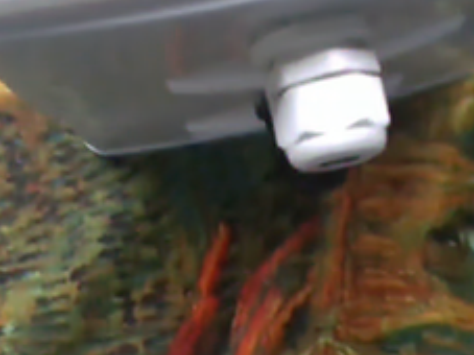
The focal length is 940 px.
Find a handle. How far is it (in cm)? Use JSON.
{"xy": [326, 115], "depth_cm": 22.5}
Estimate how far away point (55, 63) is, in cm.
23.9
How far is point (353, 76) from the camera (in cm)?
22.8
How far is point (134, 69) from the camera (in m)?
0.253
